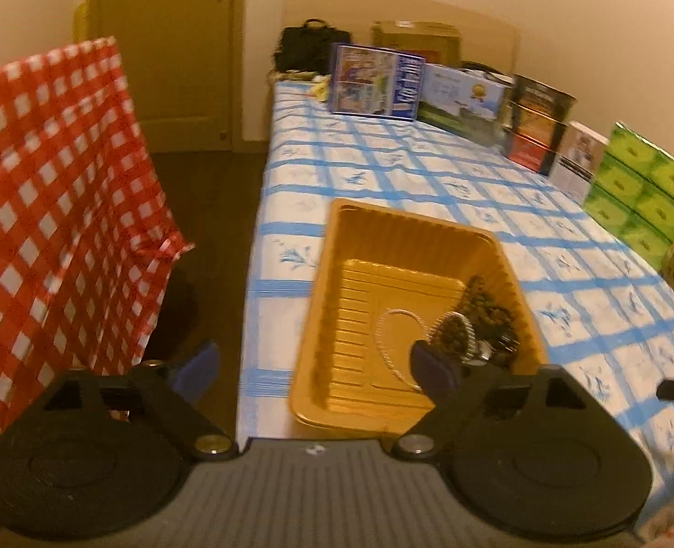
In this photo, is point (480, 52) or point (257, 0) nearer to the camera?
point (257, 0)

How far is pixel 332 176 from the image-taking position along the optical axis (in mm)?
612

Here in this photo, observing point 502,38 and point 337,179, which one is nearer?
point 337,179

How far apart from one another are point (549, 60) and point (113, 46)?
6.624 ft

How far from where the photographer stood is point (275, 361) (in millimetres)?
300

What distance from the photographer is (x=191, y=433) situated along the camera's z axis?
0.061 m

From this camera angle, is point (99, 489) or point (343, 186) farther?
point (343, 186)

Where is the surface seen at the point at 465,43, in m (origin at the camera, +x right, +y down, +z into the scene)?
(0.758, -1.292, 1.553)

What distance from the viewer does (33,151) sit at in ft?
1.009

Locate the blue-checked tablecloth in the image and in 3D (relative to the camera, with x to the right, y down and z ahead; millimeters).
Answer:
(417, 175), at (167, -201, 678)

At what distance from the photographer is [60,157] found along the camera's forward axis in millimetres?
369

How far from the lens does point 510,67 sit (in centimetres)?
165.8

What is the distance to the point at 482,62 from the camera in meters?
1.629

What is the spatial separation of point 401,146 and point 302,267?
52.6cm

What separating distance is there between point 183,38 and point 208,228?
1.155m

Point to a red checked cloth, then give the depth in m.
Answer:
(46, 198), 0.340 m

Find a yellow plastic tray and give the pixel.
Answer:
(399, 219)

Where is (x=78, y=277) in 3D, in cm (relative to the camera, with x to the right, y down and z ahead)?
(-38.1, 0.9, 40.9)

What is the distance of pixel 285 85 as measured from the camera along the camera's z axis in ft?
4.173

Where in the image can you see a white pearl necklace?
[387, 333]

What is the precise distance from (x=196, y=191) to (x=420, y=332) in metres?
1.417
